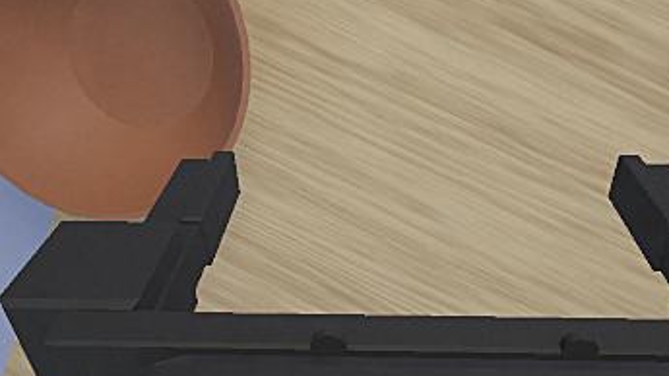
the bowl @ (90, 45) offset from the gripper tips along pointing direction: 12 centimetres
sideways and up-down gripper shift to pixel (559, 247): 7 centimetres right, then 9 centimetres down
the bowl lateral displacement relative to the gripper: 14 centimetres left
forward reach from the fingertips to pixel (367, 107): 10 centimetres
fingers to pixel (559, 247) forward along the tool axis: 7 centimetres
